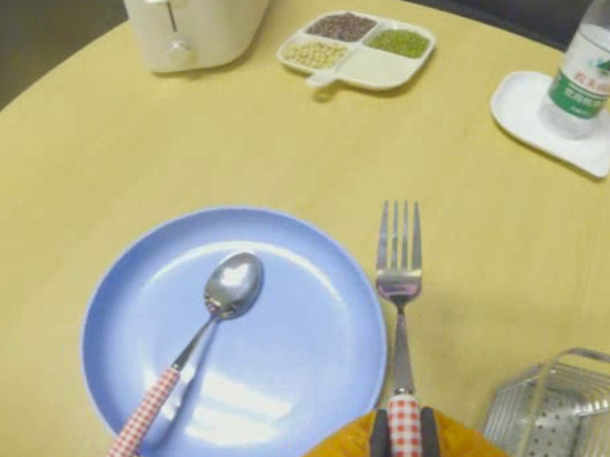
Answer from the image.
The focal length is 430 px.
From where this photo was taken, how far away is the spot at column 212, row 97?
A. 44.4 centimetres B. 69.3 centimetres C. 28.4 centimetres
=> A
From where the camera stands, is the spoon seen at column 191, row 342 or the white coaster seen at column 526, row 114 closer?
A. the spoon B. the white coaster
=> A
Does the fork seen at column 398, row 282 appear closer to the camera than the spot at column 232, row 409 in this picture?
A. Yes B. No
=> A
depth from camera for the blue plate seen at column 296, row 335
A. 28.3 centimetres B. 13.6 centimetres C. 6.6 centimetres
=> A
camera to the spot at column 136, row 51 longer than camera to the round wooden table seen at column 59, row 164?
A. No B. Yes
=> B
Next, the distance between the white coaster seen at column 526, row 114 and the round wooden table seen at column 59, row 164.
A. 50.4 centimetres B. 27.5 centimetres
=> A
